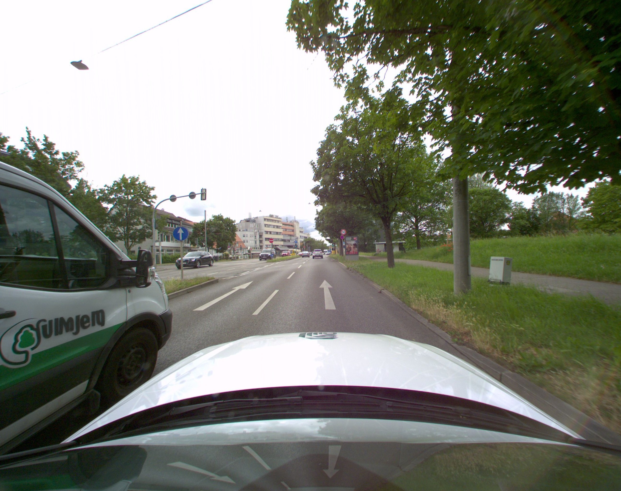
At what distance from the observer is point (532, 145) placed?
8.65 ft

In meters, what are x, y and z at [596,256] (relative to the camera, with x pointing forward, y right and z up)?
(8.09, 9.82, -0.42)

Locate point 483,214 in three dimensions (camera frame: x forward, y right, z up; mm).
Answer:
(40467, 29297, 5038)

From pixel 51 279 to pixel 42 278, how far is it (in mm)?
221

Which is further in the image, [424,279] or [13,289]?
[424,279]

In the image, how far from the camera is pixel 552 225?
1740 inches

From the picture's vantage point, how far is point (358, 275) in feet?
38.1

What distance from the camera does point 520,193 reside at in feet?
14.0

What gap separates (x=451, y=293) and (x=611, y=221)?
150 ft

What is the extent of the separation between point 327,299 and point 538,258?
31.7ft

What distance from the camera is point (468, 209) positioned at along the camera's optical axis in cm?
595

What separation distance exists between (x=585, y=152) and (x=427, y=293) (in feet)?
12.7

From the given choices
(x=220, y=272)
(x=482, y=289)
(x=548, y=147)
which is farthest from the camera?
(x=220, y=272)

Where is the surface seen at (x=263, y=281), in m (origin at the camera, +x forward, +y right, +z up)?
(10.27, -2.25, -1.65)

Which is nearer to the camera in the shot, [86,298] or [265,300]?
[86,298]

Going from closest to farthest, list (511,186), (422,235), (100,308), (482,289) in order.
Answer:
(100,308)
(511,186)
(482,289)
(422,235)

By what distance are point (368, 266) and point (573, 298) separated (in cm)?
872

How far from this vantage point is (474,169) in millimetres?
3197

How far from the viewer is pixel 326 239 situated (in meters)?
52.2

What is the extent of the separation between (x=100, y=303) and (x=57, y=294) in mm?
677

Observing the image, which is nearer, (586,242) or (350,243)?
(586,242)

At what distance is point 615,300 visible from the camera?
4.97m

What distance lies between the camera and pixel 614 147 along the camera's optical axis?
270cm
